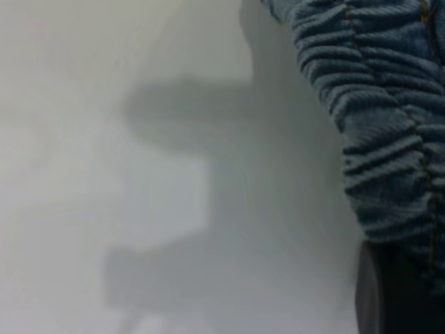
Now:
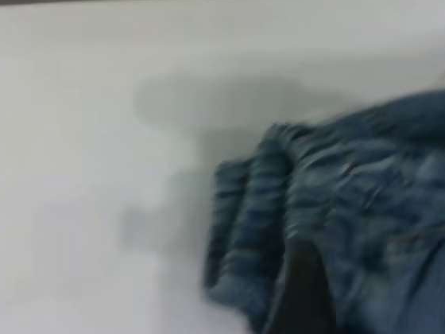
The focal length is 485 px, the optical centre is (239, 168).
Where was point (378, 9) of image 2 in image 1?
out of view
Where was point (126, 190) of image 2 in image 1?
out of view
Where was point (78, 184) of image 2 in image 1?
out of view
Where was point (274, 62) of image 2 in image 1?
out of view
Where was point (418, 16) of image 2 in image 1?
out of view
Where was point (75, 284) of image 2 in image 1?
out of view
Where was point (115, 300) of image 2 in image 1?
out of view
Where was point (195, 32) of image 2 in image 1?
out of view
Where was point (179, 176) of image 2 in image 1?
out of view
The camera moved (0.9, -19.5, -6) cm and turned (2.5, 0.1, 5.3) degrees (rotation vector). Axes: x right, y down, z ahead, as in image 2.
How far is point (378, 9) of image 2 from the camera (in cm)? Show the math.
Match in image 1: out of view, so can't triangulate
Estimated depth ≈ 29.5 cm
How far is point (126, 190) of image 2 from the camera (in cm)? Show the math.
Match in image 1: out of view, so can't triangulate
Estimated depth ≈ 27.8 cm
